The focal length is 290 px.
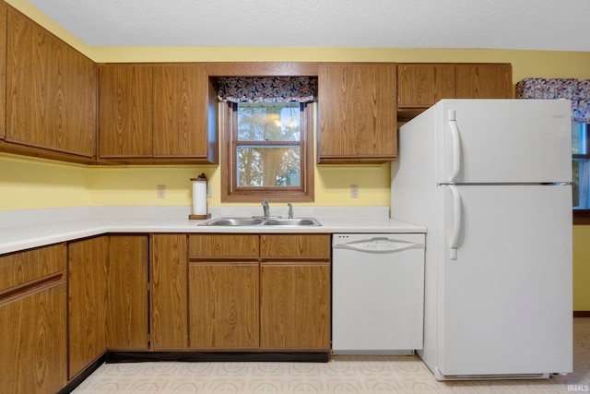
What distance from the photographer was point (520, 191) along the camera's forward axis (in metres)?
1.63

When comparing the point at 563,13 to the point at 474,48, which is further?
the point at 474,48

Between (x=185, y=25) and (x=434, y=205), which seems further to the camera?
(x=185, y=25)

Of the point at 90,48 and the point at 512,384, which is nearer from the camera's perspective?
the point at 512,384

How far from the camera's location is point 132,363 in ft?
6.29

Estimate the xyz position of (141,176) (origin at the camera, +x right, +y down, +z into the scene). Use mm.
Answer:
(-1323, -175, 2506)

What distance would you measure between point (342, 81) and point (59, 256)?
2059 mm

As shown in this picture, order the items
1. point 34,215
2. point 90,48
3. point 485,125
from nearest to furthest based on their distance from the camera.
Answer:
point 485,125
point 34,215
point 90,48

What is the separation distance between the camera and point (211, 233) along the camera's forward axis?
1.88m

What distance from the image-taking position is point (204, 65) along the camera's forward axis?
2.17 meters

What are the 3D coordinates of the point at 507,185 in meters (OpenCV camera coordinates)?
(1.20, -0.07, 1.64)

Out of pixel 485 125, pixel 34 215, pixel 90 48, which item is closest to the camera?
pixel 485 125

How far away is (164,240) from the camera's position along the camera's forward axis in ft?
6.15

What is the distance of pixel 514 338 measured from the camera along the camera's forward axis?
5.41 ft

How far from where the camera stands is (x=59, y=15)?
2033 millimetres

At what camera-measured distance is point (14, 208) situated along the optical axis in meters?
1.83

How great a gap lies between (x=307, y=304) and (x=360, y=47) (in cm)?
208

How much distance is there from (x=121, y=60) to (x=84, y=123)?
0.75 m

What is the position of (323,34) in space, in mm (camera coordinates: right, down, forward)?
(219, -1262, 2262)

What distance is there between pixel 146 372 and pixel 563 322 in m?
2.49

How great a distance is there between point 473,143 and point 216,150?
1.85 m

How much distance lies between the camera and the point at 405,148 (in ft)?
7.09

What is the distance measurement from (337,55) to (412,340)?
87.6 inches
